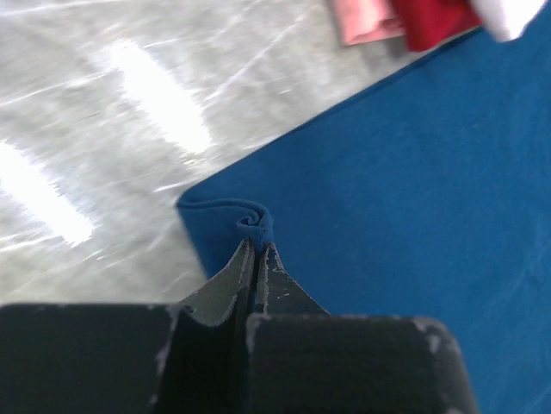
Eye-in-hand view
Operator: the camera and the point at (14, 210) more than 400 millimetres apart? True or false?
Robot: False.
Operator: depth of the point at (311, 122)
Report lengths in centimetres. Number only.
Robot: 21.2
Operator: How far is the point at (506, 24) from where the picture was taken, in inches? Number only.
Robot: 6.6
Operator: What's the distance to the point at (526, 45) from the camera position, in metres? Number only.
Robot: 0.260
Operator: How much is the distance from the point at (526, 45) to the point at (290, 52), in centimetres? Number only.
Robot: 19.8
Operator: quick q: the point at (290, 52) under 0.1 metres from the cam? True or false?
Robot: False.
